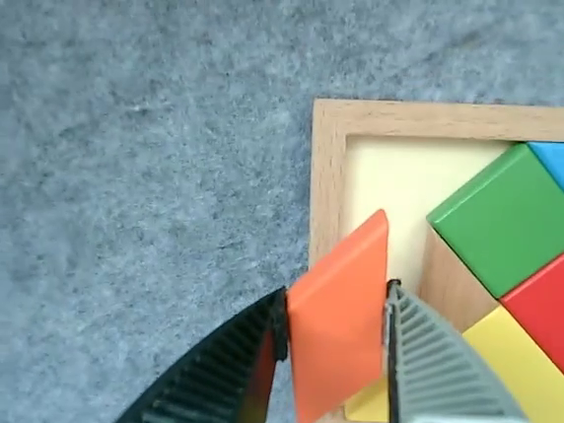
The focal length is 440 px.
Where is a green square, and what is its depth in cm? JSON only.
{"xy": [509, 221], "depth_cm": 13.6}
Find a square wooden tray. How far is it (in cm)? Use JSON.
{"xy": [342, 122], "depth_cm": 13.1}
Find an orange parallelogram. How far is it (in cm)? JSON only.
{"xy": [336, 301], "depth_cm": 12.6}
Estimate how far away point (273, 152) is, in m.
0.143
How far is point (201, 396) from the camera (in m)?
0.089
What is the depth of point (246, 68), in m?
0.135
